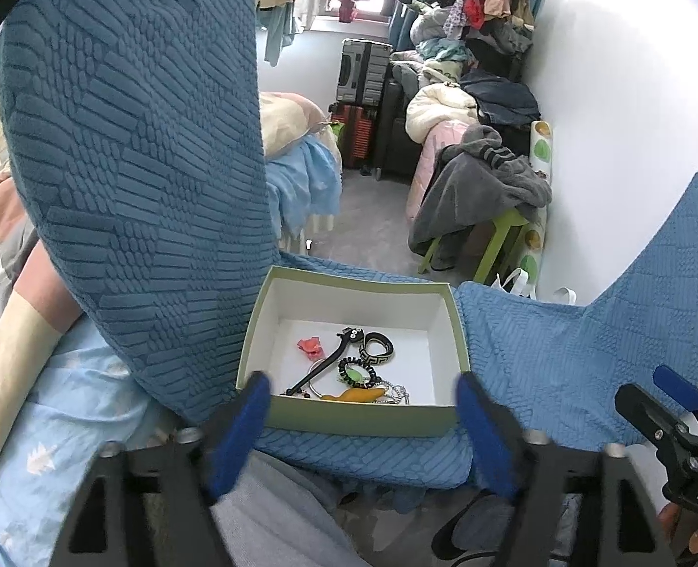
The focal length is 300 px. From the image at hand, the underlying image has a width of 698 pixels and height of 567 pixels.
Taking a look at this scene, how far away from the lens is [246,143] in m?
0.367

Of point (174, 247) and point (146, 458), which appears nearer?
point (146, 458)

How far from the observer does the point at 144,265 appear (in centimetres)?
22.0

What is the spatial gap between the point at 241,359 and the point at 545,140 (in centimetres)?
129.4

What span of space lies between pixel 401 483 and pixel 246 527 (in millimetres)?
213

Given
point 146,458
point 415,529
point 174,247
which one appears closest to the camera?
point 146,458

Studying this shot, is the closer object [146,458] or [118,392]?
[146,458]

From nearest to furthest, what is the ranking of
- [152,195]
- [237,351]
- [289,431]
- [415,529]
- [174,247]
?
[152,195], [174,247], [289,431], [237,351], [415,529]

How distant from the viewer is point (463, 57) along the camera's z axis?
1.180 meters

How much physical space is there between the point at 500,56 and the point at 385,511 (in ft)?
6.603

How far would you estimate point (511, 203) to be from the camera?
2.541 ft

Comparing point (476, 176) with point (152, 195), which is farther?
point (476, 176)

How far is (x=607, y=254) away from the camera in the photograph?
613 mm

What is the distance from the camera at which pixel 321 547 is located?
0.186m

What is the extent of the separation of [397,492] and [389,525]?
0.351 meters

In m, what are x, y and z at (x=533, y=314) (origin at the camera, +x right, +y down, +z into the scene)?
(0.385, 0.062, 0.546)

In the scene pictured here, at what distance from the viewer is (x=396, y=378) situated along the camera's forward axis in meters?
0.411

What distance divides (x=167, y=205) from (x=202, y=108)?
0.386 feet

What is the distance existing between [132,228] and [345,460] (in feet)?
1.096

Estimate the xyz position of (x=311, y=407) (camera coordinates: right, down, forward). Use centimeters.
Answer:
(-3.8, 12.2, 28.0)

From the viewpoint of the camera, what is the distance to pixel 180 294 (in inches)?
10.97

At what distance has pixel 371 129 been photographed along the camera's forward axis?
63.68 inches

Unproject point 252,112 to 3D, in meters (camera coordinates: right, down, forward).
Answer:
(-0.136, -0.238, 0.357)
